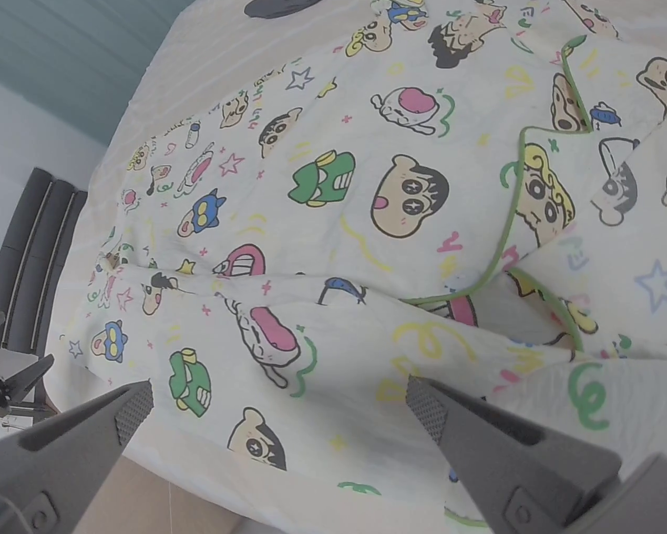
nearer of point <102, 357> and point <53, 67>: point <102, 357>
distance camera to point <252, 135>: 0.22 meters
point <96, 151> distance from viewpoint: 1.48 meters
